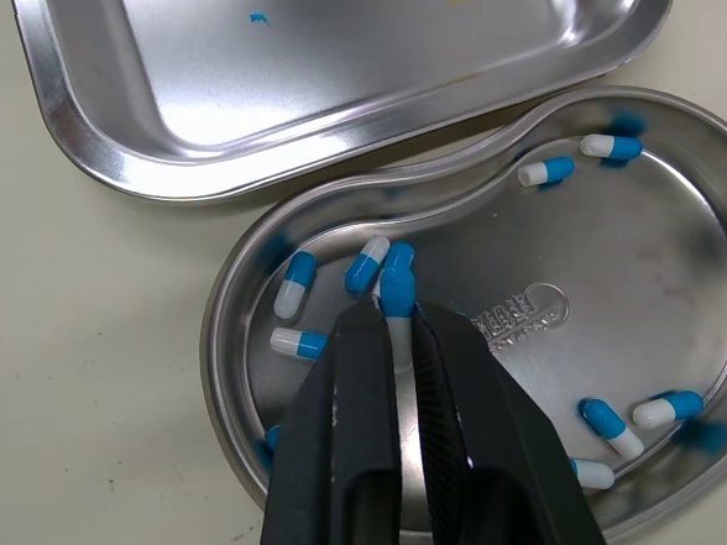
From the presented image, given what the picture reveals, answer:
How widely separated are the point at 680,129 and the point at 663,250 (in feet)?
0.131

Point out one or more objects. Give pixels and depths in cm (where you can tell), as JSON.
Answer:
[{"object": "held capsule", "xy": [396, 282]}, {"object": "blue-white dish", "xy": [637, 282], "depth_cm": 15.8}]

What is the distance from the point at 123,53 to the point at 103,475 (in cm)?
14.2

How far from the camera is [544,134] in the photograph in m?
0.159

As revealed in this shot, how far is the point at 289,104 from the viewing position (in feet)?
0.561

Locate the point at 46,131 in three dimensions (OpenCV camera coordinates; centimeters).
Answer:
(-11.0, -4.9, 16.5)

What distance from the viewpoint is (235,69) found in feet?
0.569

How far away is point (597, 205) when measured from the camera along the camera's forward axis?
0.164 metres

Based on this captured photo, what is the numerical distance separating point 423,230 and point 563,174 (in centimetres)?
5.1

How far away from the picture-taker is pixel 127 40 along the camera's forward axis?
17.4 centimetres

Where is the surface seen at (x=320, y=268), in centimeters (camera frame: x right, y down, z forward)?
(-1.4, -0.1, 15.2)

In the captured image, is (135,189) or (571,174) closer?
(135,189)

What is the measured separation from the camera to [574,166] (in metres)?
0.162

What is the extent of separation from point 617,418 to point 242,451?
0.349 feet

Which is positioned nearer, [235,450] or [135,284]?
[235,450]

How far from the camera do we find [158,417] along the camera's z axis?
0.141m

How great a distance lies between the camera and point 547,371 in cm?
14.8
